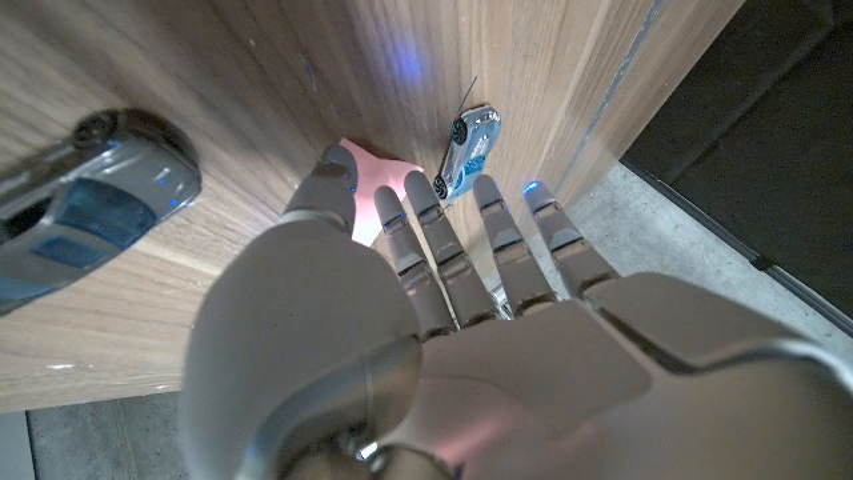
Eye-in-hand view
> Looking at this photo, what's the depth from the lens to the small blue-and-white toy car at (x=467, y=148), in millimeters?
~194mm
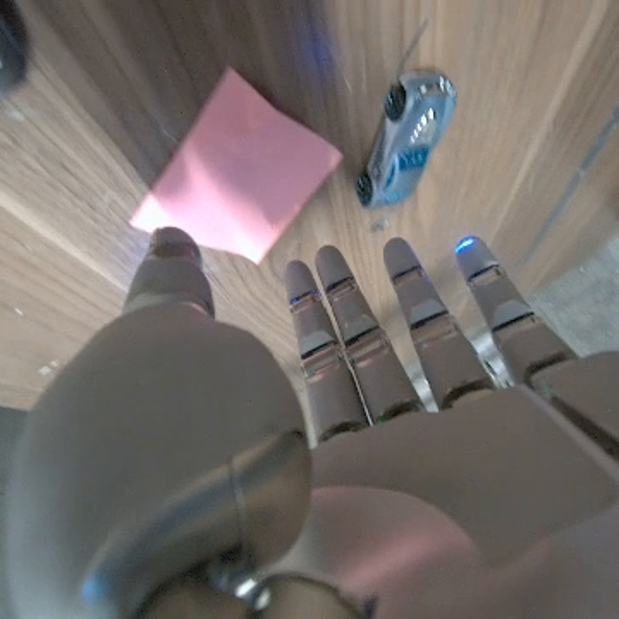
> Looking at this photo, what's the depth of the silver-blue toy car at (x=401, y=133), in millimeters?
~184mm
